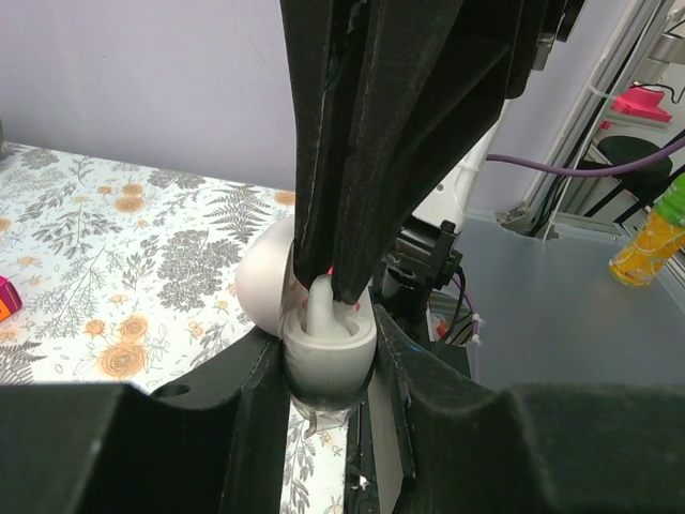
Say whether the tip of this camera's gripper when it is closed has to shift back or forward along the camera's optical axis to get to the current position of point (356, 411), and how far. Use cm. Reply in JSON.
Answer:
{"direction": "forward", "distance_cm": 27.4}

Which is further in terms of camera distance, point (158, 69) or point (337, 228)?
point (158, 69)

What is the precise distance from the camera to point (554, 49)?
0.596 m

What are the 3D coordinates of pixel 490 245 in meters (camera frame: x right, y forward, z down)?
(0.259, 0.692, -0.025)

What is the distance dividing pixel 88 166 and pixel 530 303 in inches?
28.34

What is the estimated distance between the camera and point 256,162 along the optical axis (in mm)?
732

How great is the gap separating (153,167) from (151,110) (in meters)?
0.091

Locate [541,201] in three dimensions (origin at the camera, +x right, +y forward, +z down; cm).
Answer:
(35.4, 71.4, -10.1)

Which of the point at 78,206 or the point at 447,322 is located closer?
the point at 447,322

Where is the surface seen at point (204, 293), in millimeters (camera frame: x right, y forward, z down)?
(-157, 510, 40)

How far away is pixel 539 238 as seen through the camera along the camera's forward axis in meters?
0.734

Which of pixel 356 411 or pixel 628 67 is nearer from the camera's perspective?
pixel 356 411

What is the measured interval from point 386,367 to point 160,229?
0.564m

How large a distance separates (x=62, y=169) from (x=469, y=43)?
0.726m

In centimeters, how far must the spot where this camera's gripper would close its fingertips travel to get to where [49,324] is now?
42.2

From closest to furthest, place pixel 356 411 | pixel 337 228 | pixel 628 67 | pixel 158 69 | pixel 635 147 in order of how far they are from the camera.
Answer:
1. pixel 337 228
2. pixel 356 411
3. pixel 628 67
4. pixel 158 69
5. pixel 635 147

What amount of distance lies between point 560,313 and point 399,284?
27.3cm

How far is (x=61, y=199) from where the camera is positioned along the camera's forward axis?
602 millimetres

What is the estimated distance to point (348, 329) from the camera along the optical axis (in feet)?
0.351

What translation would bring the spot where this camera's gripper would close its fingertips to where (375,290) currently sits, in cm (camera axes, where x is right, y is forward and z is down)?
(5.2, 37.5, 1.9)

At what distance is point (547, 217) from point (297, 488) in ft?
1.981

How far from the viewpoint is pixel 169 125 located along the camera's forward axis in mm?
699

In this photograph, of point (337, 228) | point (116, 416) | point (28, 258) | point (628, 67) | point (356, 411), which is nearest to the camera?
point (116, 416)

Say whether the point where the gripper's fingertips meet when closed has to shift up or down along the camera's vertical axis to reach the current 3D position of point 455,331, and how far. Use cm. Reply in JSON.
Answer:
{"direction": "down", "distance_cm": 7.1}

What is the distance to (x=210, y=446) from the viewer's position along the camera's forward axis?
0.166ft

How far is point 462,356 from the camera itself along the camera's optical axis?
1.639 ft

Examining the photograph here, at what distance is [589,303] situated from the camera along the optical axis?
62.0 cm
